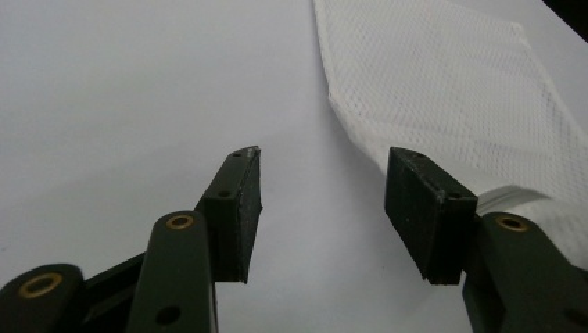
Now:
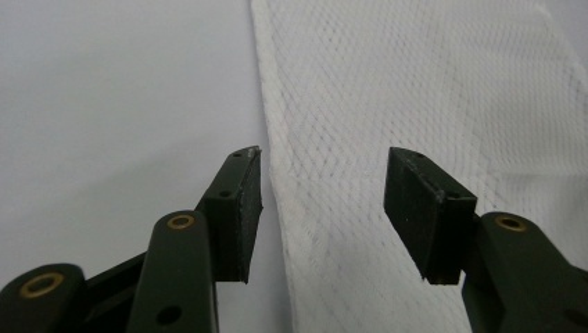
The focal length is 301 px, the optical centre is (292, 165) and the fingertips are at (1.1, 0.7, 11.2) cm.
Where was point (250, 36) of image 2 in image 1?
[313, 33]
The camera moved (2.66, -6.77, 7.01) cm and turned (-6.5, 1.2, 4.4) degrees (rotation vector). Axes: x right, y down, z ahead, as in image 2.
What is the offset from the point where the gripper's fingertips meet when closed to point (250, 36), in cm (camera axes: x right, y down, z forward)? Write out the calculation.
Same point in image 1: (313, 33)
Lens distortion: small
With the camera's turn undone = (313, 33) rotated by (6.5, -1.2, -4.4) degrees = (296, -11)
Shift in y = -11 − 36 = -47 px
Pixels from centre = -11 − 165 = -176 px
Depth = (focal length × move down − pixels from centre × move ahead) ÷ shift = (301 × (-6.77) − (-176) × 7.01) ÷ (-47) = (-2037.77 − (-1233.76)) ÷ (-47) = -804.01 ÷ (-47) = 17.1 cm
Right of the camera = (x − centre x) × depth ÷ focal length = (250 − 292) × 17.1 ÷ 301 = -2.4 cm
Down from the camera = (y − centre y) × depth ÷ focal length = (36 − 165) × 17.1 ÷ 301 = -7.3 cm
From the fingertips = (right, down, depth) − fingertips = (-2.4, -7.3, 17.1) − (1.1, 0.7, 11.2) = (-3.5, -8.0, 5.9) cm
Would the fingertips close on that exact spot? no
